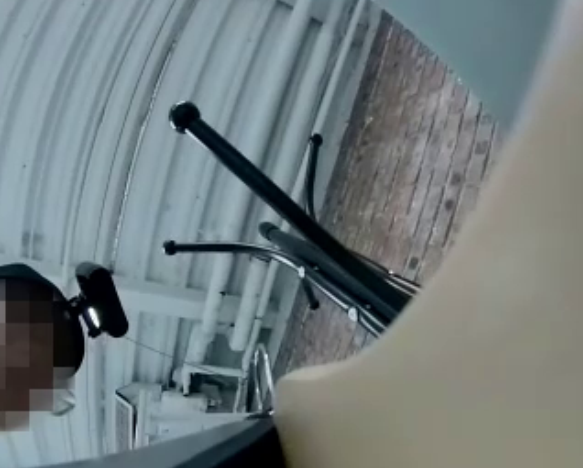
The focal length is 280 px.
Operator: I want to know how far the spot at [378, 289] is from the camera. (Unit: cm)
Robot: 17.9 centimetres
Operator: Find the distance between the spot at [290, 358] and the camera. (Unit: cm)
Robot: 131.6 centimetres
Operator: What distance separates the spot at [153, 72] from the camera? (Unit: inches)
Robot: 54.7 inches
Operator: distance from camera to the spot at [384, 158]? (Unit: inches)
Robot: 42.1 inches
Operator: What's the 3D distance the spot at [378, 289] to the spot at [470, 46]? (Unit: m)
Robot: 0.284 metres
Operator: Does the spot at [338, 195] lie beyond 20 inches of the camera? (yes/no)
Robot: yes
